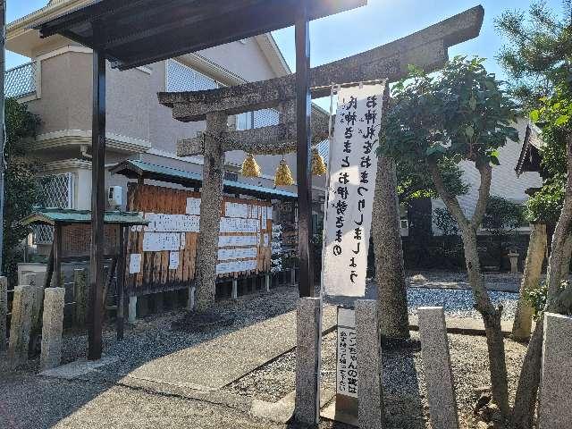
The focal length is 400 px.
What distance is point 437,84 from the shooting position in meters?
3.54

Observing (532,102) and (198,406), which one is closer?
(198,406)

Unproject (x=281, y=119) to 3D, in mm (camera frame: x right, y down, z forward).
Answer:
(-77, -1829, 7691)

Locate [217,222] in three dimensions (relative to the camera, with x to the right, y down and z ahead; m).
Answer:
(-1.37, 0.17, 8.03)

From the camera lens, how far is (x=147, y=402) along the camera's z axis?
4.21 meters

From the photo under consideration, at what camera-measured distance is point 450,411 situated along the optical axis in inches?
121

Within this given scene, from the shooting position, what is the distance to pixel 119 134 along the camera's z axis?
10.8 metres

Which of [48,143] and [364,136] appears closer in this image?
[364,136]

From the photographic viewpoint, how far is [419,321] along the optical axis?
10.5ft

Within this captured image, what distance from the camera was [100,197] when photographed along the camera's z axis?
18.6 ft

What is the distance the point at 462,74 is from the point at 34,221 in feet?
19.8

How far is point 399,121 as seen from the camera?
374 centimetres

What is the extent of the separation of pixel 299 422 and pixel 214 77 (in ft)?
44.5

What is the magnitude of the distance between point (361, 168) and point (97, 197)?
3.78 meters

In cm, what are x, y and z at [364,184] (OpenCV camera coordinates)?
(78, -30, 401)

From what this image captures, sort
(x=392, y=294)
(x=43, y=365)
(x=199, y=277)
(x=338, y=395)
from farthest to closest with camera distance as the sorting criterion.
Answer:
(x=199, y=277), (x=392, y=294), (x=43, y=365), (x=338, y=395)

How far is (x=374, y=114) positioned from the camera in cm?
419

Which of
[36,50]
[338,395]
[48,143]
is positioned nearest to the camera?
[338,395]

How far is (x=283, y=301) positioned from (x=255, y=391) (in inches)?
247

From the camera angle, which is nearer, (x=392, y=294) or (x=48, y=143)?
(x=392, y=294)

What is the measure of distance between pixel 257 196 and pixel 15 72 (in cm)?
814

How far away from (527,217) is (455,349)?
228cm

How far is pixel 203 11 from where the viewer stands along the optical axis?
209 inches
